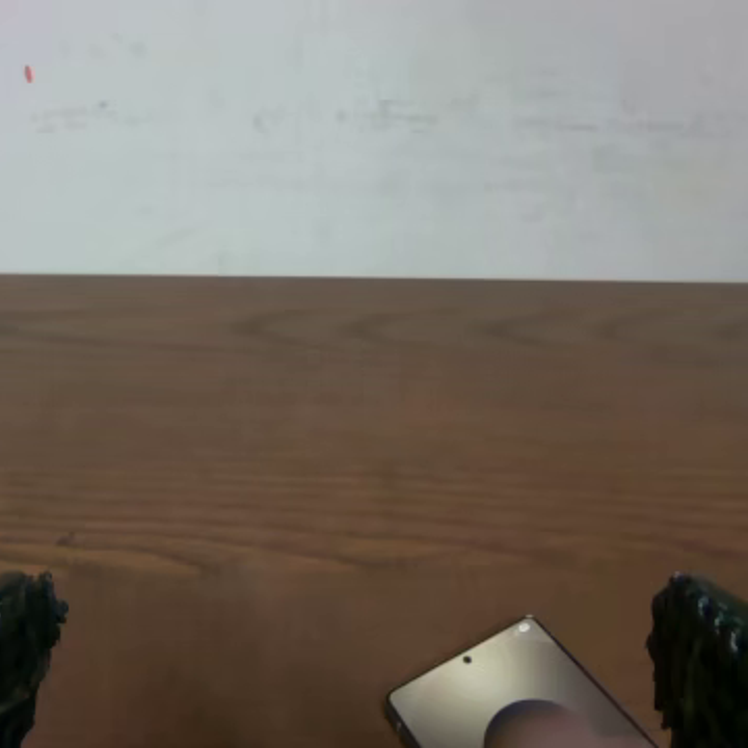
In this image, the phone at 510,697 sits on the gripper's right.
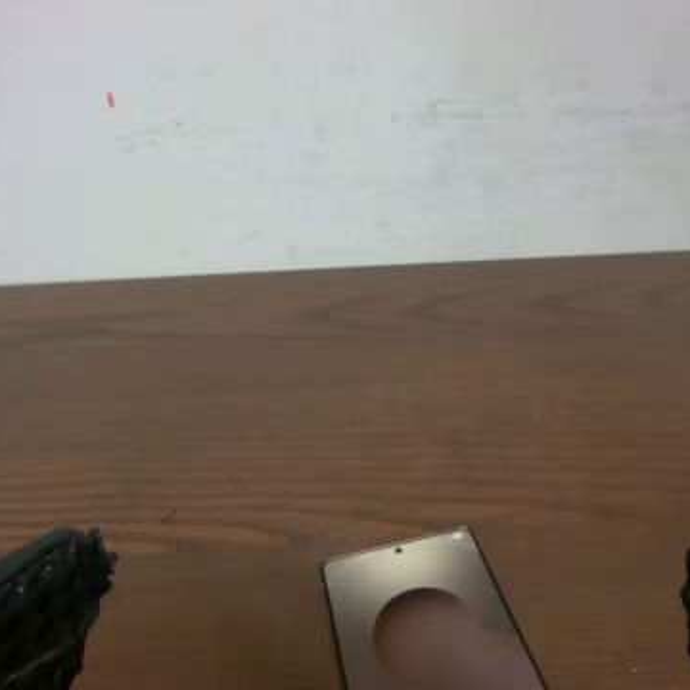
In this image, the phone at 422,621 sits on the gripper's right.
